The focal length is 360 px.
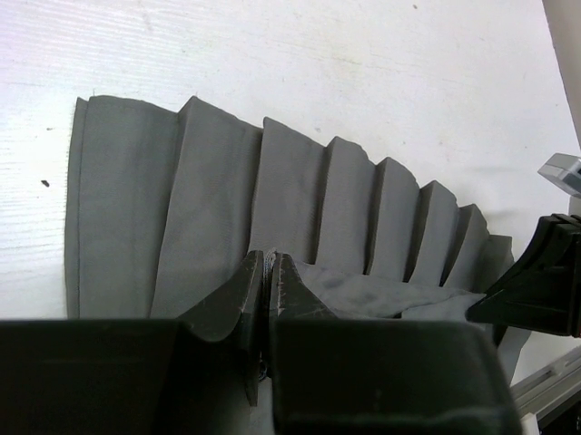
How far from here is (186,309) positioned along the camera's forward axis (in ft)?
0.80

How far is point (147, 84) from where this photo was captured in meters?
0.26

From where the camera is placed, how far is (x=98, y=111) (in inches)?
9.36

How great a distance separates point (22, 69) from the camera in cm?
22.1

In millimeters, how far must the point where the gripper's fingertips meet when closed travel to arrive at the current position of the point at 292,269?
30

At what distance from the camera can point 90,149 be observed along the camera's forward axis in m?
0.23

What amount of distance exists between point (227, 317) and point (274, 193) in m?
0.22

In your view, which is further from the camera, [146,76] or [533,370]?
[533,370]

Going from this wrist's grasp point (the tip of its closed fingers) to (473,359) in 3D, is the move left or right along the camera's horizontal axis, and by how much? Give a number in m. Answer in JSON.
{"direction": "right", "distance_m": 0.022}

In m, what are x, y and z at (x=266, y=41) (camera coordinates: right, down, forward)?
(-0.016, -0.163, 0.320)

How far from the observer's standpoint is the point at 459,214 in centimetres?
40.9

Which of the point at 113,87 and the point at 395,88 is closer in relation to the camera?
the point at 113,87

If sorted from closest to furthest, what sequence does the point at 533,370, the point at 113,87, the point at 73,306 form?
the point at 73,306 < the point at 113,87 < the point at 533,370

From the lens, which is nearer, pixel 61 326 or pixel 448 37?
pixel 61 326

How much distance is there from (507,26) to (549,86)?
132 millimetres

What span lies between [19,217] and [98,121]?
0.255 ft

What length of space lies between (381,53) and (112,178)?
0.32 m

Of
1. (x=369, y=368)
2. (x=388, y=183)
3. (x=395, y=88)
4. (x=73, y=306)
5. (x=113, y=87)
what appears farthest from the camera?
(x=395, y=88)

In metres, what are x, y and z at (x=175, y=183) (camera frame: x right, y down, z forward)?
(-0.078, -0.027, 0.257)

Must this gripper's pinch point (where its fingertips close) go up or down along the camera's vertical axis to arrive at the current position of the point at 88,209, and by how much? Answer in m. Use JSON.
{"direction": "up", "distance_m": 0.024}

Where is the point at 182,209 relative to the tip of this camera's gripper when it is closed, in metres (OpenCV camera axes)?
(-0.068, -0.025, 0.106)

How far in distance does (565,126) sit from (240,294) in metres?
0.74

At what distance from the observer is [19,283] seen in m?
0.20

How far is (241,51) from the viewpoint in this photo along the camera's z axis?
0.30m

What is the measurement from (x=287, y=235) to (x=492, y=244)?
27.8cm

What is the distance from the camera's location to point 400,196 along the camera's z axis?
36.3 centimetres

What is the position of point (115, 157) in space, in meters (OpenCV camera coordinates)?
(-0.113, -0.043, 0.239)
